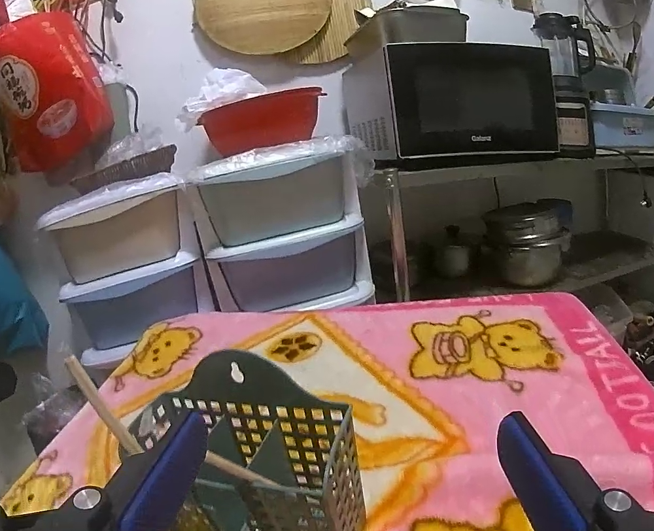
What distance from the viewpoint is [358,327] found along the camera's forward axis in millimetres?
638

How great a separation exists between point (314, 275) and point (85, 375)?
64.5cm

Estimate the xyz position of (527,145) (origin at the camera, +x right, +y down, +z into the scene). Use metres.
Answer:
(0.444, -0.282, 0.798)

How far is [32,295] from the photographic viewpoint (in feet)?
3.22

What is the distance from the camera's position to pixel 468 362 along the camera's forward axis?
1.607 ft

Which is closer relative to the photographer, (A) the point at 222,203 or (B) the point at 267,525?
(B) the point at 267,525

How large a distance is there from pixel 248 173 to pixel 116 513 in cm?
71.7

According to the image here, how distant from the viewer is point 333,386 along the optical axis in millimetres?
491

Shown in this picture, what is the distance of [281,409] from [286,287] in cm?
58.5

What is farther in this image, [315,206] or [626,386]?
[315,206]

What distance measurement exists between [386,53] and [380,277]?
0.59 meters

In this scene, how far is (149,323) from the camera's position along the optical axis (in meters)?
0.83

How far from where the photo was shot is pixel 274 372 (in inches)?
10.91

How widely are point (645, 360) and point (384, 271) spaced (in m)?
1.05

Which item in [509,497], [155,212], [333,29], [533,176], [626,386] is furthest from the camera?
[533,176]

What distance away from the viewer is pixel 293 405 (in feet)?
0.92

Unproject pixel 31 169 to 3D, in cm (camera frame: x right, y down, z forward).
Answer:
(-75.8, -26.8, 80.7)

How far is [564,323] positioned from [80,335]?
1.00 meters

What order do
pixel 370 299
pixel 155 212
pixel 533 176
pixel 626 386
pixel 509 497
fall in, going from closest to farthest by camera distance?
pixel 509 497, pixel 626 386, pixel 155 212, pixel 370 299, pixel 533 176

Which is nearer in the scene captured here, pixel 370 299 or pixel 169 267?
pixel 169 267

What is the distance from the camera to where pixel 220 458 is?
212 millimetres

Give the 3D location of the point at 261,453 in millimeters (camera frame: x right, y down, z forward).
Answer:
(-48, 131, 259)

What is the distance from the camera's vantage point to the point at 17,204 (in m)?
0.91
